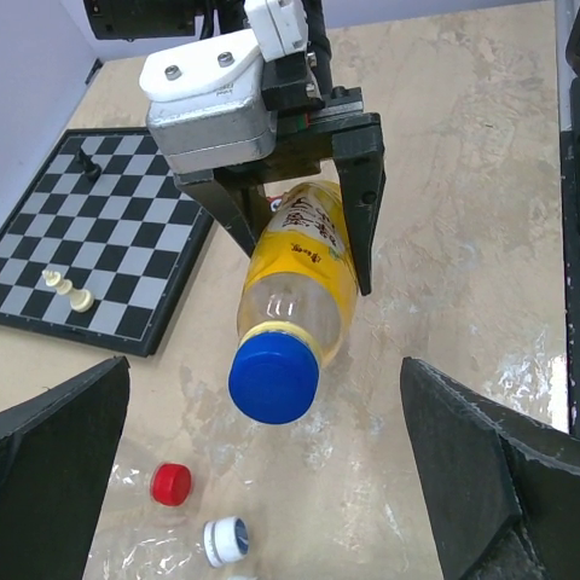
- Suppose the image is rotated so its left edge becomes the top edge. Would the red cap at (173, 480) be above or below the orange-yellow bottle at (299, 299)?
= above
- If the gripper needs to retreat from the red cap at (173, 480), does it go left or right from the camera's viewpoint?
= right
- Dragging both straight at the camera, does the orange-yellow bottle at (299, 299) reach it after the red cap at (173, 480)?
= no
- With +z pointing forward from the camera, does the red cap at (173, 480) have the lesser z coordinate compared with the orange-yellow bottle at (299, 299)?
= no
